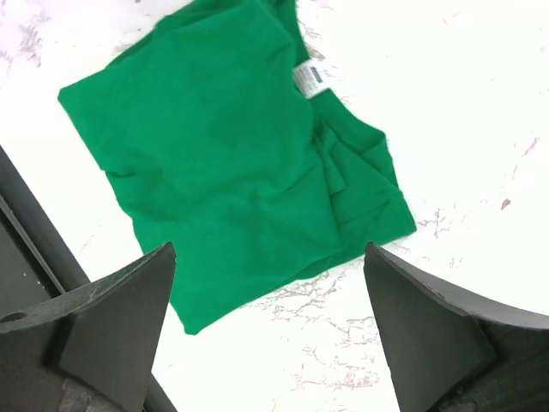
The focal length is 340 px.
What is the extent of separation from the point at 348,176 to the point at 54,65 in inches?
11.64

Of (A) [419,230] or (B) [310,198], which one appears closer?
(B) [310,198]

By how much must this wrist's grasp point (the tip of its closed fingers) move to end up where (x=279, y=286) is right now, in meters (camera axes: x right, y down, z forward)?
(0.008, 0.051, 0.156)

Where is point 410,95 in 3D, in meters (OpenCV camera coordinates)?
(0.133, -0.107, 0.322)

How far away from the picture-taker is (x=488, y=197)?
0.33 metres

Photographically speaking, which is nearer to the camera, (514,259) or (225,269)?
(225,269)

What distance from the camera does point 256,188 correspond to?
28.9 cm

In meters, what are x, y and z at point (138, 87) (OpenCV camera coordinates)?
(-0.111, -0.098, 0.276)

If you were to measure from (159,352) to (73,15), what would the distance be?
0.33 meters

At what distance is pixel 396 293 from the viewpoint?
11.1 centimetres

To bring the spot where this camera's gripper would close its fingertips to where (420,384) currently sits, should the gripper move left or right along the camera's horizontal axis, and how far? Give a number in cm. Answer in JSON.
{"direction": "right", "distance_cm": 4.4}

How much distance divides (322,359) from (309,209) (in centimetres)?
15.3

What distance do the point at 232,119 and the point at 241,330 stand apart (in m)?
0.20

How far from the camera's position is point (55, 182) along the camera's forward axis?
318 millimetres

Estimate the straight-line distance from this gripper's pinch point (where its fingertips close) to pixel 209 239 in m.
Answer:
0.14

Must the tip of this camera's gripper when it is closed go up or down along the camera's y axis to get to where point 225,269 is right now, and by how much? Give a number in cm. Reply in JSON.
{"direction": "down", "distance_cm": 3.3}

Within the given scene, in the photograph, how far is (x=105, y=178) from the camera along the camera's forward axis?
0.32 metres

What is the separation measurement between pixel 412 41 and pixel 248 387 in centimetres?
37.3

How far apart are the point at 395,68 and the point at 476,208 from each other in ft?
0.52

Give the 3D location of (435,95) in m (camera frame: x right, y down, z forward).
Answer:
(0.157, -0.108, 0.322)

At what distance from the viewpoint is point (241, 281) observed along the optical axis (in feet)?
0.94

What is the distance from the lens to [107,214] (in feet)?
1.05

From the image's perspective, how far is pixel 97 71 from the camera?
0.929 feet

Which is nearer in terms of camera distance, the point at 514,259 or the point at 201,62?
the point at 201,62

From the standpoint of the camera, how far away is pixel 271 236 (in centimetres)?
28.8
